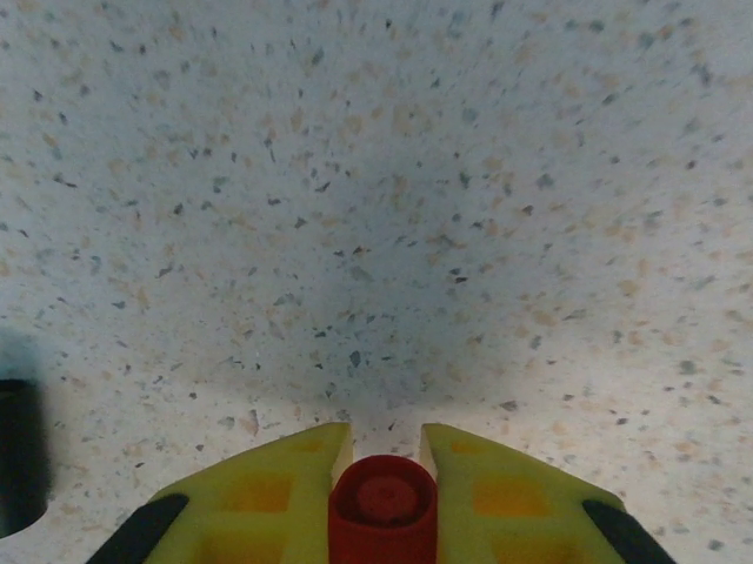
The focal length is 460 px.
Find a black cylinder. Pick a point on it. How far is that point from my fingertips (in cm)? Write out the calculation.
Where the fingertips would meet: at (382, 449), depth ≈ 9.3 cm
Black cylinder: at (25, 461), depth ≈ 10.3 cm
Ahead = object depth - fingertip depth = 10.3 - 9.3 = 1.0 cm
Right of the fingertips ≈ -8.1 cm
Down from the fingertips ≈ 0.7 cm
Total distance = sqrt(ahead^2 + right^2 + down^2) = sqrt(1.0^2 + (-8.1)^2 + 0.7^2) = 8.2 cm
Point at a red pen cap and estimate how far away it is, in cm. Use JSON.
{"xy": [382, 499], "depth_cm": 7.6}
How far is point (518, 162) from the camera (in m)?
0.094
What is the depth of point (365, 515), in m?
0.074
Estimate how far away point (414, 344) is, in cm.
10.1
